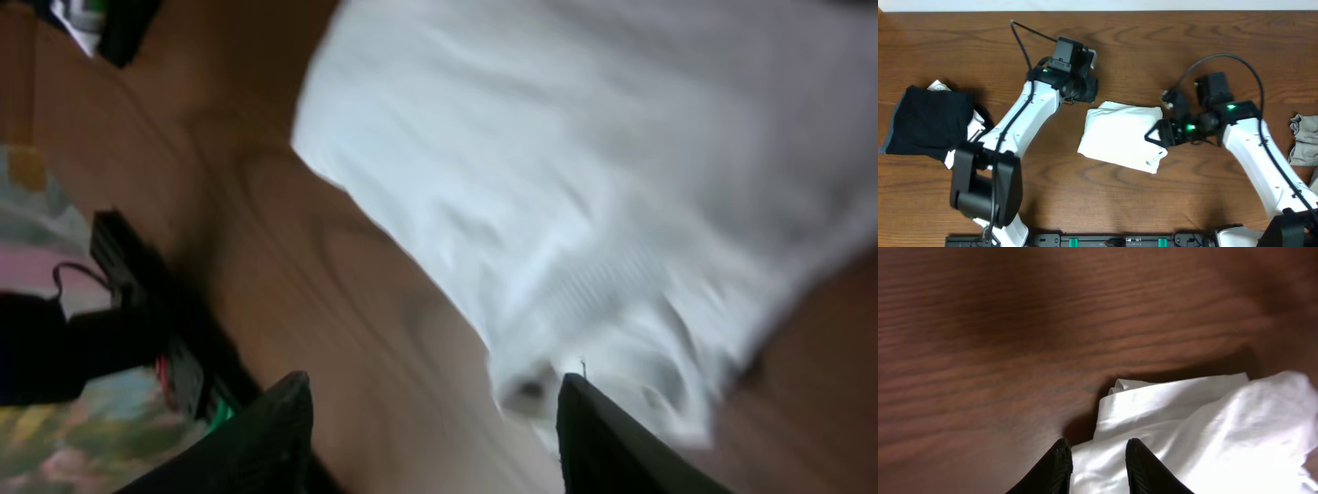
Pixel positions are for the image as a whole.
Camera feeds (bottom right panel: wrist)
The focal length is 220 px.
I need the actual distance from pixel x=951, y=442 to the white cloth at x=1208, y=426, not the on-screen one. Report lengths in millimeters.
about 202mm
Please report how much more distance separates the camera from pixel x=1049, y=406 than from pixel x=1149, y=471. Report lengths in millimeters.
about 128mm
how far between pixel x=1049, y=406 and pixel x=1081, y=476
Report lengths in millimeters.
about 64mm
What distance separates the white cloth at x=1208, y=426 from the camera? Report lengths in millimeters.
about 176mm
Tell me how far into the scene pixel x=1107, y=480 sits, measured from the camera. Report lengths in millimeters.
about 184mm
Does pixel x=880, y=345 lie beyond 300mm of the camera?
no
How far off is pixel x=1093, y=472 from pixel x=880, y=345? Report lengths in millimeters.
about 187mm
